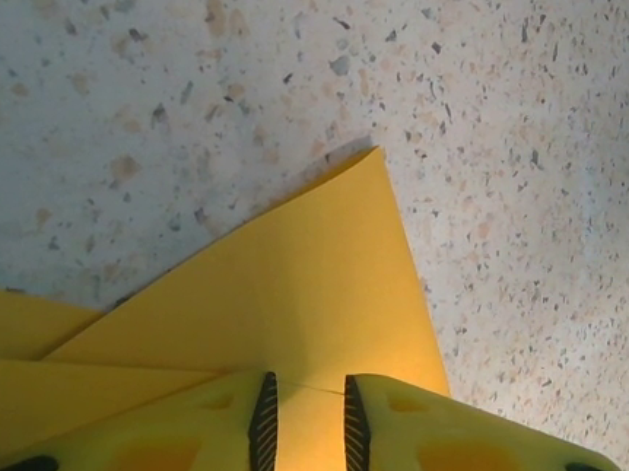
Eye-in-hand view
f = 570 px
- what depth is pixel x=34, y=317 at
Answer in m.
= 0.072
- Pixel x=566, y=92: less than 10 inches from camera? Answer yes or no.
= Yes
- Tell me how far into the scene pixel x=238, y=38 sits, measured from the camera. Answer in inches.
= 3.3
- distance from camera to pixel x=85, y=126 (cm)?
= 7.2
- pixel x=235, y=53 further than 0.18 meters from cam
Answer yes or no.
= No
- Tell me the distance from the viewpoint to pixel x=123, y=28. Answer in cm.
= 7.2
